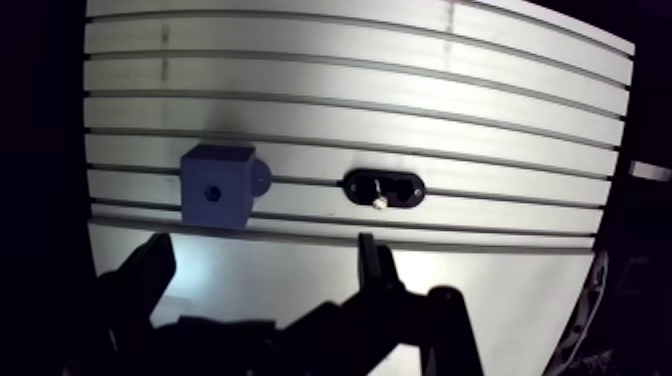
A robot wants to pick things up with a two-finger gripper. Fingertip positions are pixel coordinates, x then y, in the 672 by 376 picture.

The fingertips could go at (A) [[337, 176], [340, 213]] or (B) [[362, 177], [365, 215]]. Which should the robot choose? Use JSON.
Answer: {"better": "B", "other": "misses"}

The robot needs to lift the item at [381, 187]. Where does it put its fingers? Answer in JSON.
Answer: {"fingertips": [[373, 215], [378, 166]]}

